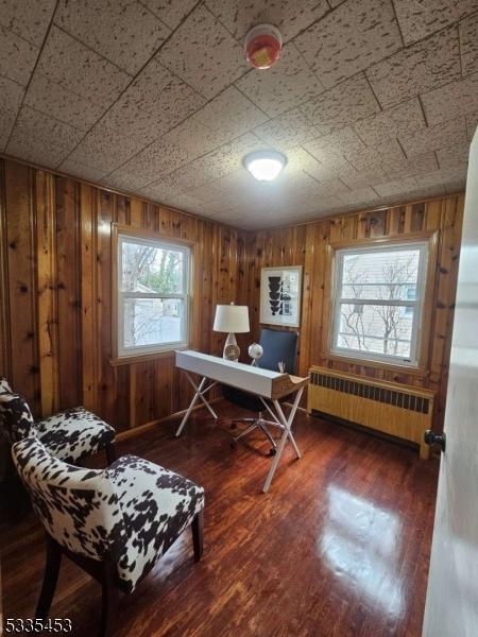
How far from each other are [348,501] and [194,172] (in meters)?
2.64

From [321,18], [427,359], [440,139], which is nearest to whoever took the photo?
[321,18]

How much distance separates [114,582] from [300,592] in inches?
33.7

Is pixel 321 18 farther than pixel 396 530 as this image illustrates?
No

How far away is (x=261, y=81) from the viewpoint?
3.82 ft

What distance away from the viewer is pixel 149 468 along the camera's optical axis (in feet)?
4.68

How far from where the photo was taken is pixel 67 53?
1.06 metres

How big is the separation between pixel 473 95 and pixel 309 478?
8.09 ft

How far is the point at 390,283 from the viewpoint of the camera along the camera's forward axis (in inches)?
106

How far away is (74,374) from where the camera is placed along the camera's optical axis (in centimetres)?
229

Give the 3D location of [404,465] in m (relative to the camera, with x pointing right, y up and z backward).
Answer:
(1.40, -1.25, -2.27)

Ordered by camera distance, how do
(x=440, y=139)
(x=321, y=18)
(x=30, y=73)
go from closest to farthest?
(x=321, y=18) → (x=30, y=73) → (x=440, y=139)

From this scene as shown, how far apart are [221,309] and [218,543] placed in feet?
5.56

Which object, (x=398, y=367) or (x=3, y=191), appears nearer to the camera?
(x=3, y=191)

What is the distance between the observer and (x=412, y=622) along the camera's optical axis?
1152mm

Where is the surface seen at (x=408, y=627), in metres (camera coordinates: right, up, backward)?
(0.72, -1.31, -1.13)

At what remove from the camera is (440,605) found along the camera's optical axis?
706 mm

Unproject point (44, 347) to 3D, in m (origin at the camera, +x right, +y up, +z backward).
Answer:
(-1.54, -0.23, -2.11)

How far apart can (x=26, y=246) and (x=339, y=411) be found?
126 inches

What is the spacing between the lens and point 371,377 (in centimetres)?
276

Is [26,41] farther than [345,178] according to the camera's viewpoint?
No

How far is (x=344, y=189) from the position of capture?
89.9 inches

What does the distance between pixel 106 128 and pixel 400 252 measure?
2.64 meters
